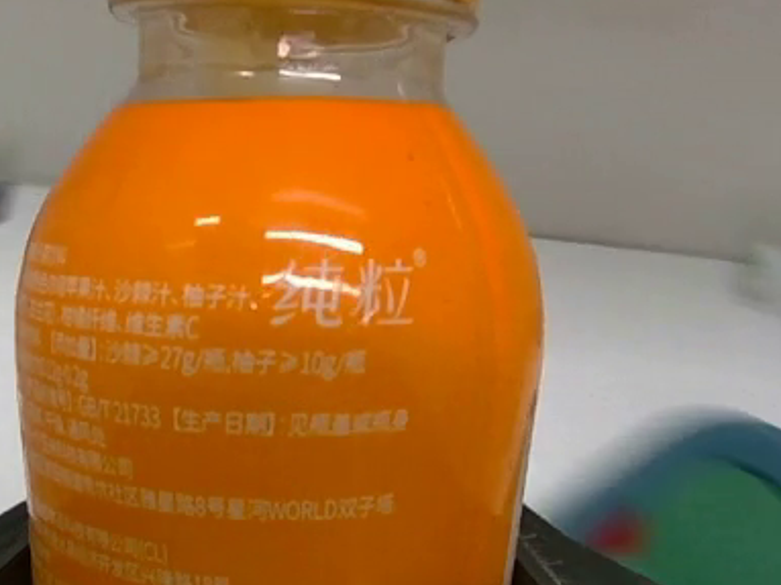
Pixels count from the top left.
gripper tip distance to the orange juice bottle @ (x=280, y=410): 7.9 centimeters
